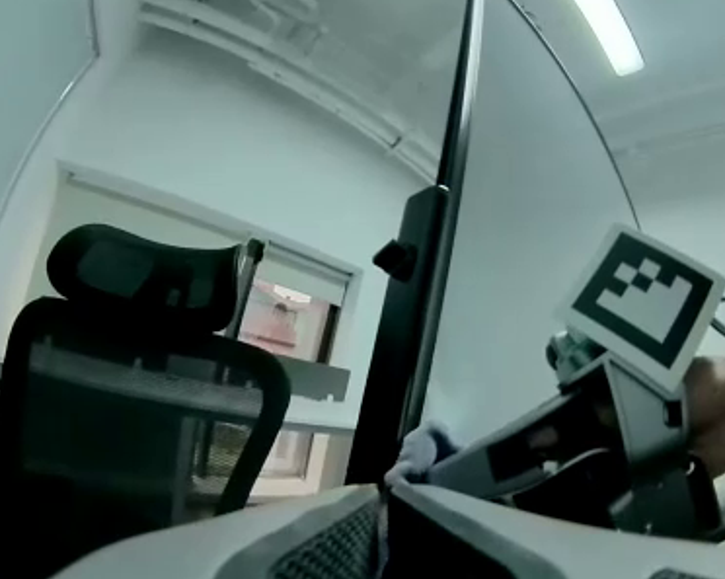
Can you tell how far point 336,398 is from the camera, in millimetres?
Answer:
2061 mm.
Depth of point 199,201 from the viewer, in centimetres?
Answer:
185.5 cm.
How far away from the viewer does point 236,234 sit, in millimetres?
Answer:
2031 mm.
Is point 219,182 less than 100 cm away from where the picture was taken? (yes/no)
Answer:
No.
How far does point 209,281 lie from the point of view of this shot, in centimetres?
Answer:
38.8 cm.
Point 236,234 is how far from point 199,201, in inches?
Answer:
13.2 in.
